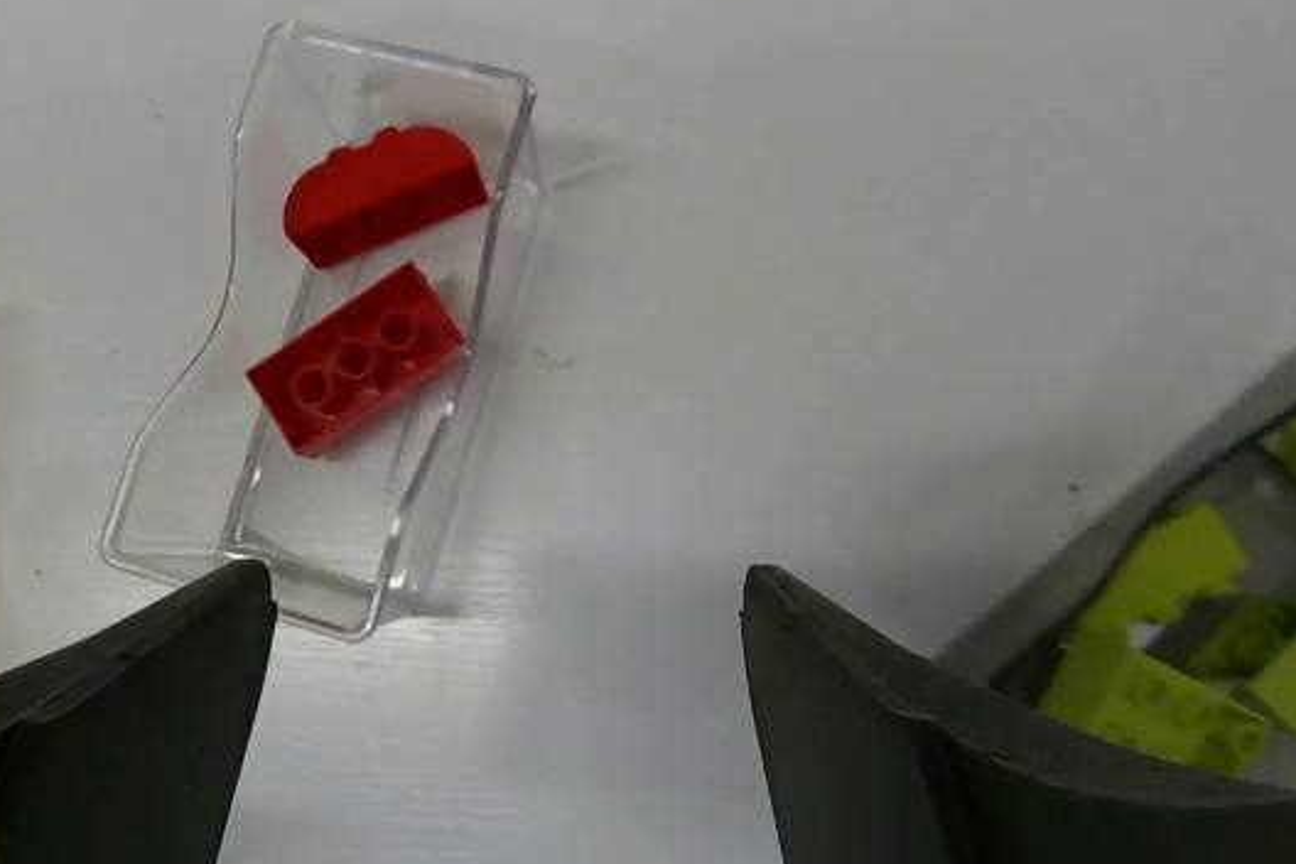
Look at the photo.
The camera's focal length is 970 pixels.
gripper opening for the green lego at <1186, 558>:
22 millimetres
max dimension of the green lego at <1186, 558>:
42 millimetres
